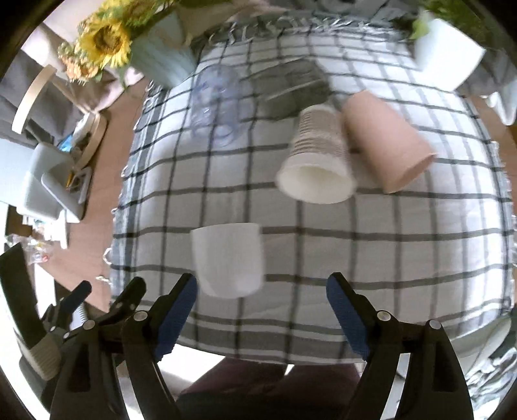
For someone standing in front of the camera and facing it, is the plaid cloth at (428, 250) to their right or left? left
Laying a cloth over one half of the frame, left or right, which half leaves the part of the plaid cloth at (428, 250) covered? right
